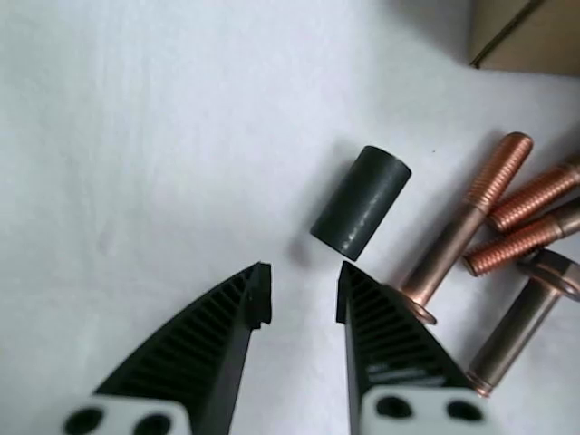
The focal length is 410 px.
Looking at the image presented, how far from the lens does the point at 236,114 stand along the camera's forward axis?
0.151 metres

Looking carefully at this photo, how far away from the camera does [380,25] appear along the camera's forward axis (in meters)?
0.150

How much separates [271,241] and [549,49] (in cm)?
10.5

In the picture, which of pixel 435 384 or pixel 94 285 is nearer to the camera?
pixel 435 384

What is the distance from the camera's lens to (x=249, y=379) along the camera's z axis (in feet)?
0.475

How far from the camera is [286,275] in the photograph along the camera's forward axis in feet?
0.479

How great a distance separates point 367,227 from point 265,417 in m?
0.076

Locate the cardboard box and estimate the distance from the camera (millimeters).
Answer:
(526, 37), 117 millimeters

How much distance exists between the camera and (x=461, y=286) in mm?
142

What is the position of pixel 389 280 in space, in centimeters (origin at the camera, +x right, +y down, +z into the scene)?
(3.5, 2.2, 14.4)

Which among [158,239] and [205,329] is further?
[158,239]

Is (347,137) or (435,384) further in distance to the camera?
(347,137)

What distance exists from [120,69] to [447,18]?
12.2 centimetres

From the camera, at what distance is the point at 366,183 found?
13.0cm

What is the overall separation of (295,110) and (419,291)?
7.7cm

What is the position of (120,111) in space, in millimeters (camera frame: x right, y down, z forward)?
(-64, -40, 154)

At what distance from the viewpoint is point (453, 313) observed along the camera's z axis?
14.2 cm

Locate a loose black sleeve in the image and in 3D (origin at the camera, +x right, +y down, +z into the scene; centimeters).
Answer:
[361,203], at (2.2, -0.5, 13.0)

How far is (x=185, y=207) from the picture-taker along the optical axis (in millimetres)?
150
